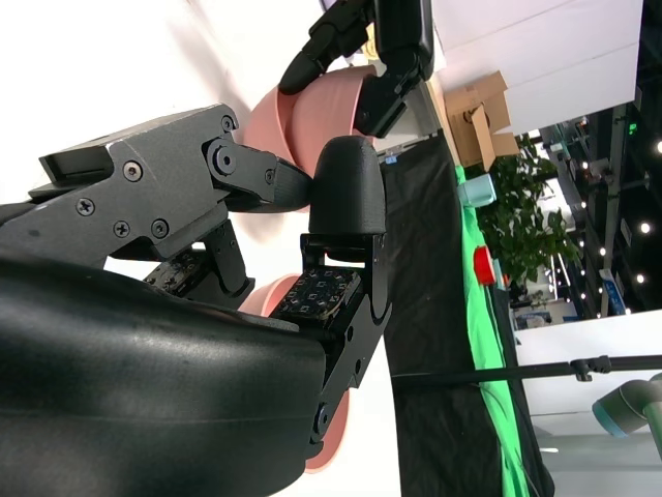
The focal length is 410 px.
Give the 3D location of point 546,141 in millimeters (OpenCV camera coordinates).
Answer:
(2279, -1178, 4338)

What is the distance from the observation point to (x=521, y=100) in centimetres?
230.9

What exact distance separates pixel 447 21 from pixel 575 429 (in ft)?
6.294

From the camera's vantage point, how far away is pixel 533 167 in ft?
12.184

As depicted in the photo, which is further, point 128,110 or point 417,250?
point 417,250

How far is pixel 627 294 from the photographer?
165.14 inches

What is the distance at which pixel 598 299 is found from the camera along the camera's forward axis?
429.1 cm

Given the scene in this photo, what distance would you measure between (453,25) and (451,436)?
195.8cm

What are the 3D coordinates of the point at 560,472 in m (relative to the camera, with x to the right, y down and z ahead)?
(0.785, 0.768, 1.398)

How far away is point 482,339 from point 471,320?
0.050m

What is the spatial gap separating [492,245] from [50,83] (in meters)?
3.505

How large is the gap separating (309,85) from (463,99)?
6.743ft

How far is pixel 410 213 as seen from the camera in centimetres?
107.7

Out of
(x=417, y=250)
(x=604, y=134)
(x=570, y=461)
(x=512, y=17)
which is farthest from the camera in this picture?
(x=604, y=134)

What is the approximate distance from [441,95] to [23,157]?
2.233m

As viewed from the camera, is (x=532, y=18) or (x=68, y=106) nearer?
(x=68, y=106)

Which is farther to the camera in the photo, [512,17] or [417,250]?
[512,17]

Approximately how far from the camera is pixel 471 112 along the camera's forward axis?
2095 millimetres

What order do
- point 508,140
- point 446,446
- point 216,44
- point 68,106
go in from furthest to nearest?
point 508,140 > point 446,446 > point 216,44 > point 68,106

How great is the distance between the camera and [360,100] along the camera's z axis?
31.4 cm

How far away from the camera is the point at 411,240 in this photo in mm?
1038

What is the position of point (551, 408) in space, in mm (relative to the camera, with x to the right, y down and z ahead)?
(866, 625, 1606)

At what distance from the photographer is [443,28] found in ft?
6.668
